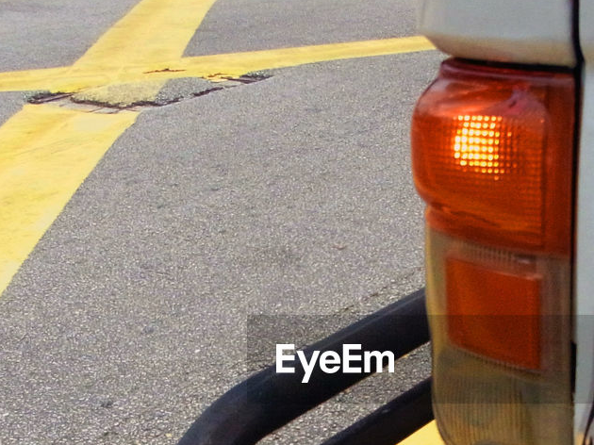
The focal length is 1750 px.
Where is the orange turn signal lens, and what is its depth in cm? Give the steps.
Position in the image: (496, 154)
Edges: (470, 64), (525, 248)
Size in pixels = sqrt((525 - 470)^2 + (248 - 64)^2) = 192 px
Actual size ≈ 15.1 cm
Distance from the camera = focal length * actual size / size in pixels = 1750 * 15.1 / 192 = 137.6 cm
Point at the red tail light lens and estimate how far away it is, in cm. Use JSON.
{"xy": [502, 274], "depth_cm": 140.6}
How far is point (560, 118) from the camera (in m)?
1.32
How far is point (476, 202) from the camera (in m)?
1.40
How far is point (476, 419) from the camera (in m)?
1.49
